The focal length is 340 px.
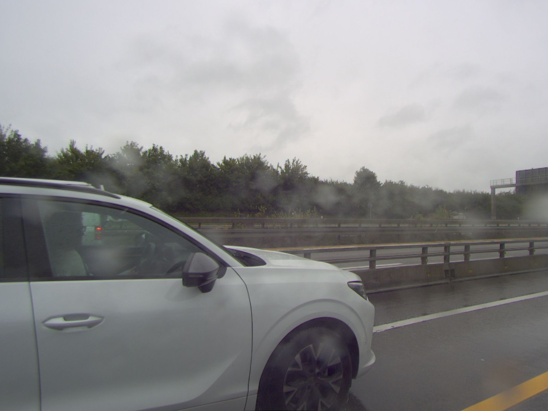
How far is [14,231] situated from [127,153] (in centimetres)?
3801

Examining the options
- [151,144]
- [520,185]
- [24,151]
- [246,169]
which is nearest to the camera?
[24,151]

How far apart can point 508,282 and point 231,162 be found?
115 feet

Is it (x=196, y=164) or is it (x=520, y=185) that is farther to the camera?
(x=520, y=185)

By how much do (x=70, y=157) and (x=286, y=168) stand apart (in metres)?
24.4

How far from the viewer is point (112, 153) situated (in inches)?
1368

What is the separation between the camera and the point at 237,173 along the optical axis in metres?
40.9

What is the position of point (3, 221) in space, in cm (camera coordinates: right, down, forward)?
(-128, 7, 165)

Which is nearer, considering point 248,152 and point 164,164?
point 164,164

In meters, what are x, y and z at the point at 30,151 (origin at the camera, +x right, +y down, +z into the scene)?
(-21.94, -4.67, 31.24)

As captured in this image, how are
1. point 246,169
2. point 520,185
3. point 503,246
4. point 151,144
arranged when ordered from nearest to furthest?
point 503,246 < point 151,144 < point 246,169 < point 520,185

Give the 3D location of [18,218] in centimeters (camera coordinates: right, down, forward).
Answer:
(-124, 6, 169)

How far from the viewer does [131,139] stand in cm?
3581

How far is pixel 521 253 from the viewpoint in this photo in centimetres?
924

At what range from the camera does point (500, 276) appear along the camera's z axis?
8286mm

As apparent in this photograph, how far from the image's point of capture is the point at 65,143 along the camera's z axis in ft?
108

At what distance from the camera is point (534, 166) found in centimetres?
5669

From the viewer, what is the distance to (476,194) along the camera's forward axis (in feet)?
210

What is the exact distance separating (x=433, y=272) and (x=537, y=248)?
440 cm

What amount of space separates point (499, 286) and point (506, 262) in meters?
0.60

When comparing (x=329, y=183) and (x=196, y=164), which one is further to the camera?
(x=329, y=183)

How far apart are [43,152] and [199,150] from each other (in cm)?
1489

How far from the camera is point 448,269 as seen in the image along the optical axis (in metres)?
7.68
